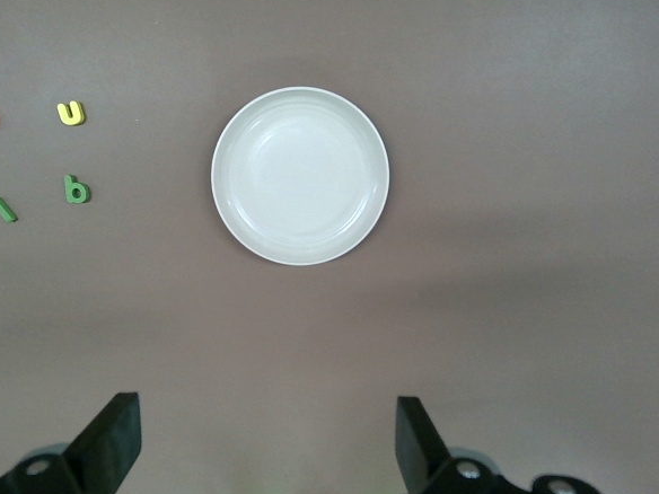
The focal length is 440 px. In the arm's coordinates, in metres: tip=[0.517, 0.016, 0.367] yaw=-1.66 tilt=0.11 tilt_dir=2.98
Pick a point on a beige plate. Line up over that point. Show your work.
Beige plate: pixel (300, 176)
Spot straight below the gripper: (290, 227)
Offset right in the image ≈ 0.013 m
Offset up in the image ≈ 0.060 m
Image right, in the arm's axes = (cos(yaw), sin(yaw)) = (cos(-1.66), sin(-1.66)) = (-0.089, -0.996)
Image up, in the arm's axes = (-sin(yaw), cos(yaw)) = (0.996, -0.089)
Move = offset right · image right + offset up · image up = 0.013 · (-0.089, -0.996) + 0.060 · (0.996, -0.089) = (0.059, -0.018) m
New position = tip + move = (0.517, 0.016) + (0.059, -0.018) = (0.576, -0.002) m
Length of the move = √(0.059² + (-0.018)²) = 0.062 m
Lined up already (within 0.02 m)? 0.062 ≥ 0.02, so no
